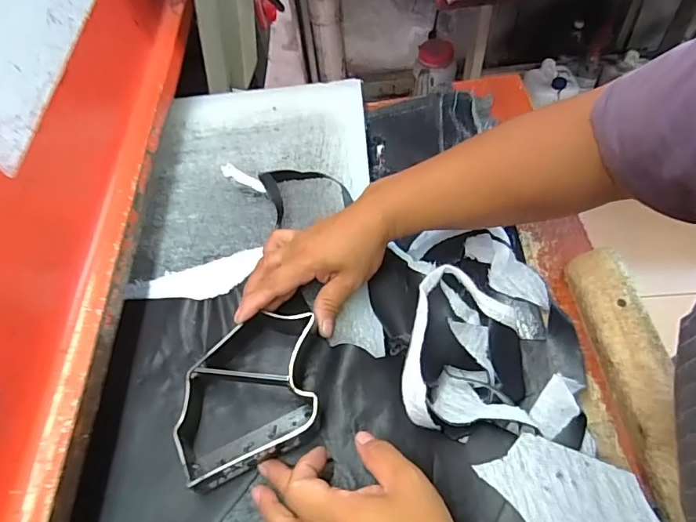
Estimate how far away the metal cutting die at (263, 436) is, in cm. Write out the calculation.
Opposite edges: (312, 313), (188, 487)
Real size ≈ 17.4 cm
Apparent size = √((312 - 188)² + (487 - 313)²) = 214 px
Focal length ≈ 480 px
Distance from the camera = focal length · real size / apparent size = 480 · 17.4 / 214 = 39.0 cm
